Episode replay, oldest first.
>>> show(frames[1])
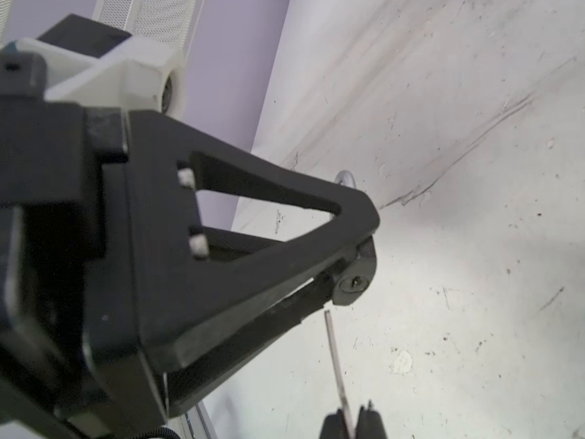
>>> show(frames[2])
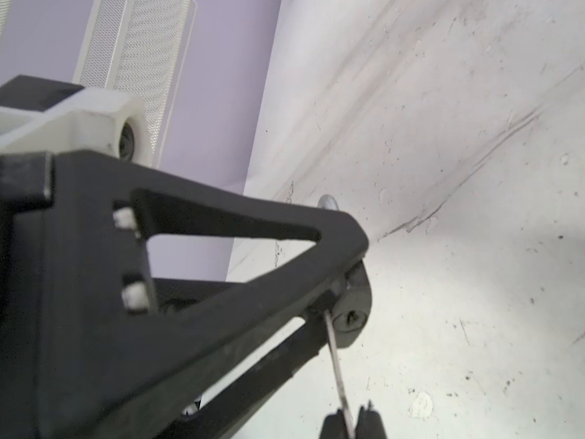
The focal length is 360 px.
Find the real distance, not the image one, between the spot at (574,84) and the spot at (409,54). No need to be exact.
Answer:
About 0.13 m
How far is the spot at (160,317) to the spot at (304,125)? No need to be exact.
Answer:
About 0.36 m
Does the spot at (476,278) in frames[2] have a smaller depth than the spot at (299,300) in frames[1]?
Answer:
Nope
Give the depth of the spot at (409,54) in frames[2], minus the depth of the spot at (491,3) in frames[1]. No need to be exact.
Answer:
0.05 m
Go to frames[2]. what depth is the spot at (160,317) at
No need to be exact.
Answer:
About 0.07 m
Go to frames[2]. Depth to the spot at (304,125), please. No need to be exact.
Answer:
About 0.41 m
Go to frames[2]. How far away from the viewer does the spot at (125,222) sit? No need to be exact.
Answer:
About 0.09 m
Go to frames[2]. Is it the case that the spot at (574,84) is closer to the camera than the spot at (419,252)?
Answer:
Yep
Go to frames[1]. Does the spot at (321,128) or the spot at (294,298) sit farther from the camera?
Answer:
The spot at (321,128)
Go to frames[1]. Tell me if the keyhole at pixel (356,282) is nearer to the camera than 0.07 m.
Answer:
Nope
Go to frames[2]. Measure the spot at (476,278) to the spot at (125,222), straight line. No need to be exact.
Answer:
About 0.15 m
